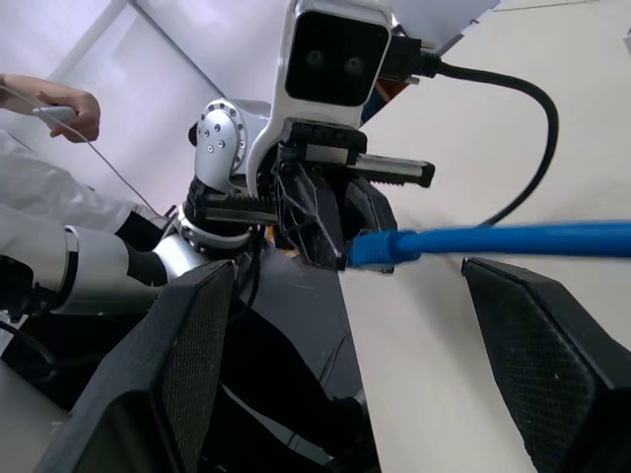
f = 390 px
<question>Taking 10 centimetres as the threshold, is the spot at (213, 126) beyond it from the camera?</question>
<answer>Yes</answer>
